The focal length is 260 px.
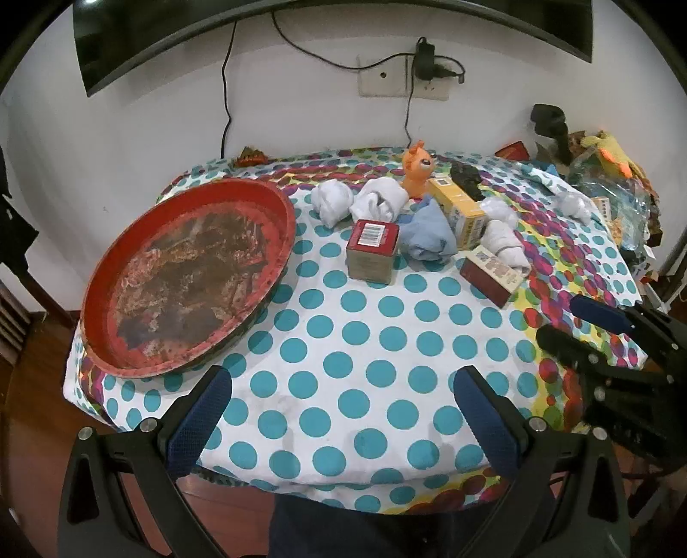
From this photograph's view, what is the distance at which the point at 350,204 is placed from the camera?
0.302 meters

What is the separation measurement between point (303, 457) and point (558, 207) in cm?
51.5

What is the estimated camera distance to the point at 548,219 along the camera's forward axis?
32.2 cm

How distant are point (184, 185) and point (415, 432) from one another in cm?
52.4

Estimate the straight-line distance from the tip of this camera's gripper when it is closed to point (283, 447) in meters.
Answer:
0.106

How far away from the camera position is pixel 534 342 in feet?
0.681

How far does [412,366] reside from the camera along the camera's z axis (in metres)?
0.210

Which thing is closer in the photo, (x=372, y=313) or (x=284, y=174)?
(x=372, y=313)

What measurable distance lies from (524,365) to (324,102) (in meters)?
0.506

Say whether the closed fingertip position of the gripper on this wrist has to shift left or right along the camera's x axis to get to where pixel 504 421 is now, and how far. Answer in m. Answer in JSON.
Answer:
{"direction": "right", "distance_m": 0.052}

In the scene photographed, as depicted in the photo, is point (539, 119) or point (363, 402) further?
point (539, 119)

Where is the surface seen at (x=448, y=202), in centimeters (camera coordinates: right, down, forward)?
(12.2, -10.2, 27.6)

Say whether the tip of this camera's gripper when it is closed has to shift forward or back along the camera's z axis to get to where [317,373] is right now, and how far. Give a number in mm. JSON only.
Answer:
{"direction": "forward", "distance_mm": 82}

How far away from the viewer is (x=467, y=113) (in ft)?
1.302

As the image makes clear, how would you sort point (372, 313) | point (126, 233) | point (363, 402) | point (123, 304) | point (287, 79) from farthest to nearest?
point (287, 79), point (126, 233), point (123, 304), point (372, 313), point (363, 402)

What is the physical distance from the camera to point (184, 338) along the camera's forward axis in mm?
237

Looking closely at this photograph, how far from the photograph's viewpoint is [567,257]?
10.65 inches

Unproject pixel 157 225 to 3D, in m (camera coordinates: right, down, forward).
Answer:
(-0.317, -0.113, 0.364)

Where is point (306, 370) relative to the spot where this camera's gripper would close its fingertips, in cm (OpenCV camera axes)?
(-3.0, 3.2, 8.4)

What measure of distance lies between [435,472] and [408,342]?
0.115 meters

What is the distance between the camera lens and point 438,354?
21.4cm

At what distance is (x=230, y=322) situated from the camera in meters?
0.203

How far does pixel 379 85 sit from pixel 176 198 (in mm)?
408

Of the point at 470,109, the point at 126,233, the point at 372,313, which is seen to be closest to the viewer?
the point at 372,313

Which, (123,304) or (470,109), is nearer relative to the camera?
(123,304)

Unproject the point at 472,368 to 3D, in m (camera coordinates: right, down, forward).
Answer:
(0.055, 0.033, 0.099)

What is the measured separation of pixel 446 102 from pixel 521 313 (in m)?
0.418
